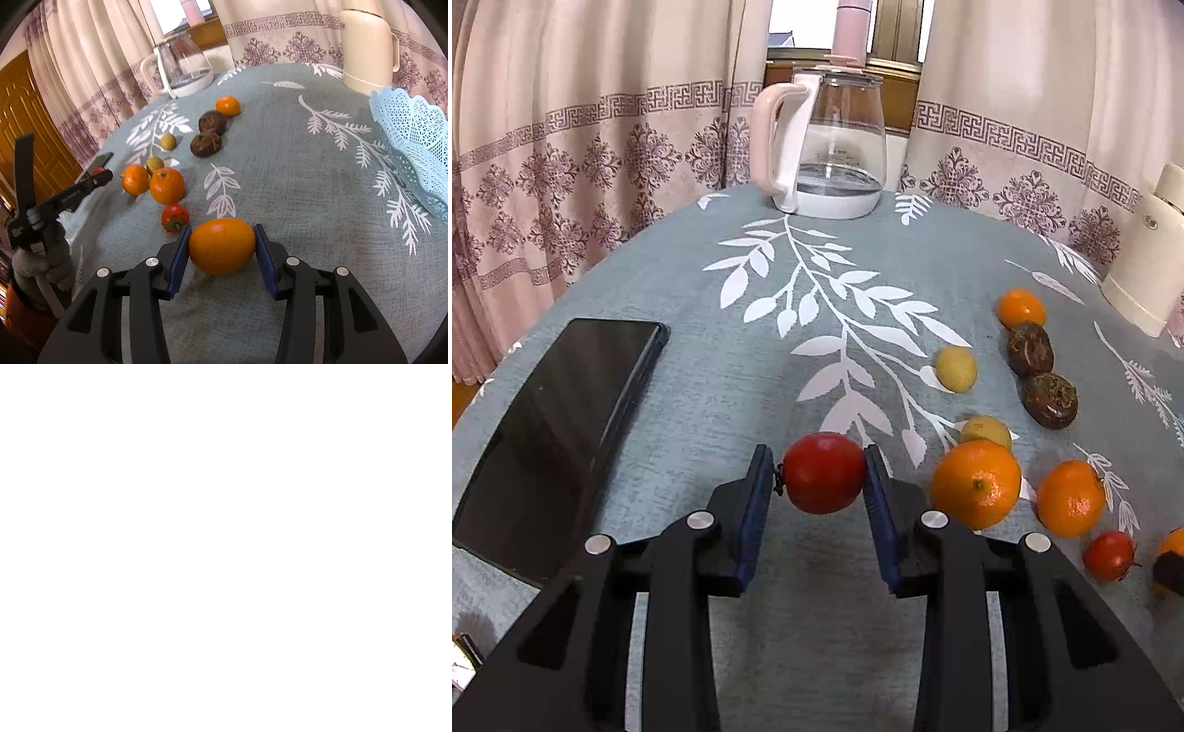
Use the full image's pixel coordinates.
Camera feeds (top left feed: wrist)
the oval orange fruit at [221, 246] depth (from camera) - 10 centimetres
the loose tomato at [175, 218] z distance from camera - 14 centimetres
the oval orange fruit at [221, 246] width (real) - 4 centimetres
